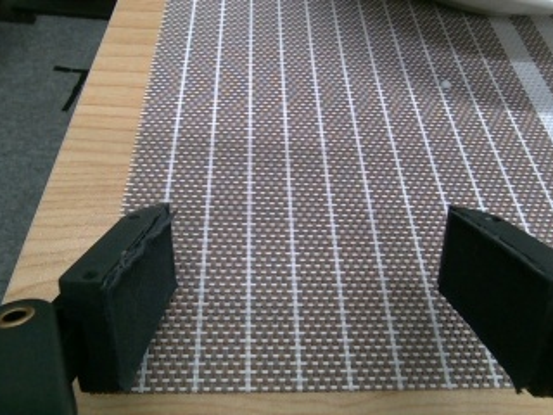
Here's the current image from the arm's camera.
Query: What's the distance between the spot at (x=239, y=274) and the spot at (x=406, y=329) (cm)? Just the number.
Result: 4.8
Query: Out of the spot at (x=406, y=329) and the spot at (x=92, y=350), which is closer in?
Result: spot at (x=92, y=350)
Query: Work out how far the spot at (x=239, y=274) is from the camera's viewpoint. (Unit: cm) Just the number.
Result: 10.6
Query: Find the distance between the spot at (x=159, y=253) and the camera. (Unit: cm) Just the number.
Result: 8.1
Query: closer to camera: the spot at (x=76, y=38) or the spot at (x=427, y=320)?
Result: spot at (x=427, y=320)
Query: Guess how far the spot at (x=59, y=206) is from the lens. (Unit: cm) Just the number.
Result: 11.2
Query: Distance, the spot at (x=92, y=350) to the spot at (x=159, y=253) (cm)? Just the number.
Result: 2.4
